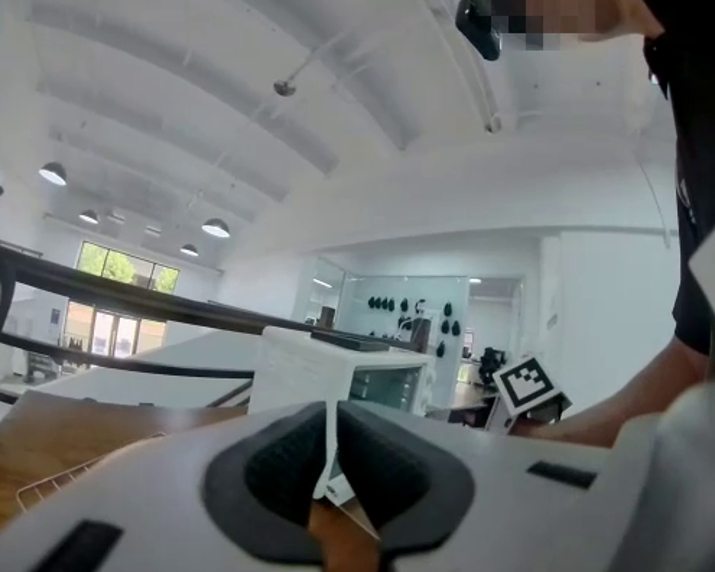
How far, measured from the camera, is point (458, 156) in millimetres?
2282

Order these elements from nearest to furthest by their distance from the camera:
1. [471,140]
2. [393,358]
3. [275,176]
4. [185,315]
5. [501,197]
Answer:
[393,358] < [185,315] < [501,197] < [471,140] < [275,176]

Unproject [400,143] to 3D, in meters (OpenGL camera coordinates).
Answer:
(0.631, 1.952, -2.726)

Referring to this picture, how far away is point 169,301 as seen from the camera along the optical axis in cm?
50.5

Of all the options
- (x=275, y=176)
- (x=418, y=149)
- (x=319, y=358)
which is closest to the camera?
(x=319, y=358)

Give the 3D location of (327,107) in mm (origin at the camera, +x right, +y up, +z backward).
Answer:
(-338, 2386, -2440)

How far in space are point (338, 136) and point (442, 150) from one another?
5.072ft

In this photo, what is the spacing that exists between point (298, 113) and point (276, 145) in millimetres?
718

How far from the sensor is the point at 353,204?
10.316 ft

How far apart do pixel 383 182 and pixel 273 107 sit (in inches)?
74.79

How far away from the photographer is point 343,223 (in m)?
3.169

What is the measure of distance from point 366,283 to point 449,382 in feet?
8.922

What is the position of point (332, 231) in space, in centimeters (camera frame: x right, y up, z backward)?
(-36.5, 83.3, -326.8)

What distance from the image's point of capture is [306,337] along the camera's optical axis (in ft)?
1.340

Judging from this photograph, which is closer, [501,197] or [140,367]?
[140,367]

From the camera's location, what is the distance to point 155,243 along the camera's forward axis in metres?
4.158

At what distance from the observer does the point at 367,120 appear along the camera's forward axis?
237.8cm

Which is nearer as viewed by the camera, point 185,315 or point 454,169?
point 185,315

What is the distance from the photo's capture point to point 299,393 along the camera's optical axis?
332mm

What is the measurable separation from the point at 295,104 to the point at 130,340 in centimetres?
616.1

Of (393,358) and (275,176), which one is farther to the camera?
(275,176)

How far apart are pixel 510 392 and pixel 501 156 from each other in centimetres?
269.5

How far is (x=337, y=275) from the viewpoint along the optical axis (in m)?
4.827
